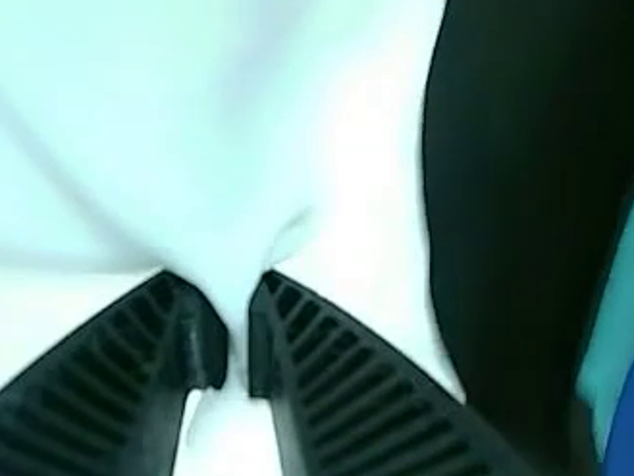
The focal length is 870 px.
**Which lies at the greater depth: pixel (611,397) or pixel (31,411)?**
pixel (611,397)

**Give me the depth of pixel (563,70). Report lengths in inches. Digits only.**
8.6

**Out of pixel (478,207) and pixel (145,334), which is closer in?**
pixel (145,334)

**Am I right that pixel (24,396) is closer to the camera than pixel (417,255), or not?**
yep

**Based on this photo, what's the distance between pixel (611,397) and pixel (145,334) in inches? Digits only.**
5.3

